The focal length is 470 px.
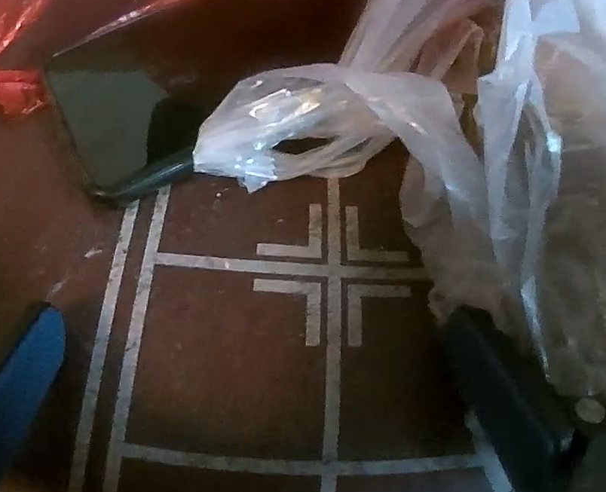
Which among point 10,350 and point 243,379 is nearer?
point 10,350

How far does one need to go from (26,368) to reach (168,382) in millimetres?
36

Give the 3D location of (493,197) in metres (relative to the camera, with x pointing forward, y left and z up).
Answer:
(0.090, -0.039, 0.009)

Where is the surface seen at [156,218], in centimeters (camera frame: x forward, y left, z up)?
(13.0, 4.2, 0.8)

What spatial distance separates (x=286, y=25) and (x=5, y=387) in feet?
0.522

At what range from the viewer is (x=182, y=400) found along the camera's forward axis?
0.108 metres

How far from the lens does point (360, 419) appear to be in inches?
4.42

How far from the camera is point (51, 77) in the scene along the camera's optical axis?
143 millimetres

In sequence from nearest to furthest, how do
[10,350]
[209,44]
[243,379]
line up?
[10,350], [243,379], [209,44]

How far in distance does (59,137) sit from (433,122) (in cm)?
11.8

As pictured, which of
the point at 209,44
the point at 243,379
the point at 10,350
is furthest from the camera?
the point at 209,44

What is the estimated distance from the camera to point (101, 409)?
0.340 feet

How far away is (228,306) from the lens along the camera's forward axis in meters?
0.122

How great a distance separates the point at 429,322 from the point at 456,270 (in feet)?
0.066

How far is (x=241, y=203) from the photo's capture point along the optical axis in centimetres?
13.7

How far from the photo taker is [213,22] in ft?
0.544

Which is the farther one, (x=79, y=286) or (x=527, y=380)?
(x=79, y=286)

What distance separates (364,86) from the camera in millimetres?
96

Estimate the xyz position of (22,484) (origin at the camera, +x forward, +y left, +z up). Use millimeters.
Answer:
(90, 67, -63)

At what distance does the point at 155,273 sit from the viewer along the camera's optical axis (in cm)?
12.3

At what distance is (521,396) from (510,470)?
16 millimetres

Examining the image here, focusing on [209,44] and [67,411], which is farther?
[209,44]

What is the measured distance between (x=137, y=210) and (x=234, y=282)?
3.7cm
